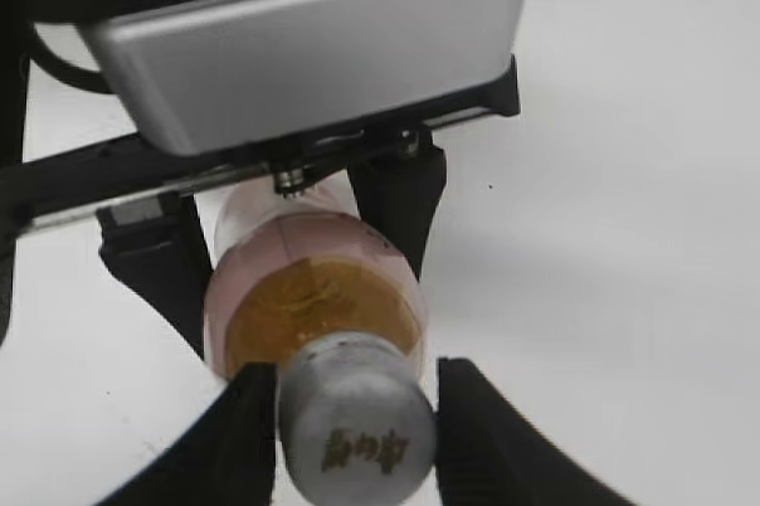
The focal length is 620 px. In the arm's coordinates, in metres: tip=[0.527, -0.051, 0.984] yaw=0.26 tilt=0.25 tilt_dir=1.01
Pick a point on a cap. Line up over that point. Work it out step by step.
Cap: at (357, 427)
Going straight down, the gripper lands at: (358, 407)
Error right in the image ≈ -0.003 m
Error up in the image ≈ 0.002 m
Image right, in the arm's axes = (cos(yaw), sin(yaw)) = (cos(0.26), sin(0.26)) = (0.966, 0.257)
Image up, in the arm's axes = (-sin(yaw), cos(yaw)) = (-0.257, 0.966)
Move = error right × image right + error up × image up = -0.003 × (0.966, 0.257) + 0.002 × (-0.257, 0.966) = (-0.003, 0.001) m
Target = tip + move = (0.527, -0.051) + (-0.003, 0.001) = (0.524, -0.050) m
Length of the move = √((-0.003)² + 0.001²) = 0.003 m
Lined up before moving (within 0.02 m)? 0.003 < 0.02, so yes
